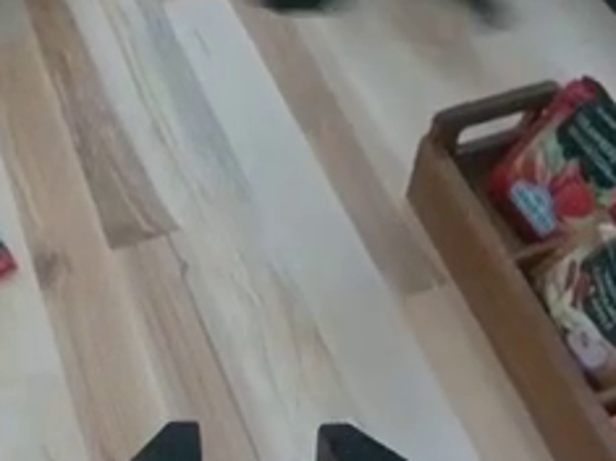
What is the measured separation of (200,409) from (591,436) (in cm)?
17.6

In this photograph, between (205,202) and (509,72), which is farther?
(509,72)

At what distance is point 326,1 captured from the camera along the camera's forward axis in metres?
0.326

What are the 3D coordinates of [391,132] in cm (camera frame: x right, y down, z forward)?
(4.7, -5.7, 52.7)

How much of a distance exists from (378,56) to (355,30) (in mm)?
28

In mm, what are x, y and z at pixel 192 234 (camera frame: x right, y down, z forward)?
(-65, 2, 474)

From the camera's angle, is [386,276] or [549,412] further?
[386,276]

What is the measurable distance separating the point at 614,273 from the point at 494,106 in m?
0.110

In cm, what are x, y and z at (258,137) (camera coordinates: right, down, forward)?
(-3.1, -5.5, 51.9)

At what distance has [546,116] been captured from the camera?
1.486ft

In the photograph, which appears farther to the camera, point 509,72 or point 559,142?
point 509,72

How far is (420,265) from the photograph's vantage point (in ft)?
1.548

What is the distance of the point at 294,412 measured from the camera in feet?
1.366

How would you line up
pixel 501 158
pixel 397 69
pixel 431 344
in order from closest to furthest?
pixel 431 344 < pixel 501 158 < pixel 397 69

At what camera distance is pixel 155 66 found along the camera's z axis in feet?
1.804

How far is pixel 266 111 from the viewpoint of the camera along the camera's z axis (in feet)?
1.745

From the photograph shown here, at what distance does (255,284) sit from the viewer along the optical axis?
458 mm

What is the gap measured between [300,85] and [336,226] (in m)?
0.110

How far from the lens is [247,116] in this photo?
52.8 cm

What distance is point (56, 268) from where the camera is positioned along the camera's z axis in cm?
45.5

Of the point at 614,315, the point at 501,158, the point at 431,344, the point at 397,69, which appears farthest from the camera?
the point at 397,69

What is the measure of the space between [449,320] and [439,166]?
0.260 feet

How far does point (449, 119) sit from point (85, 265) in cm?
20.5
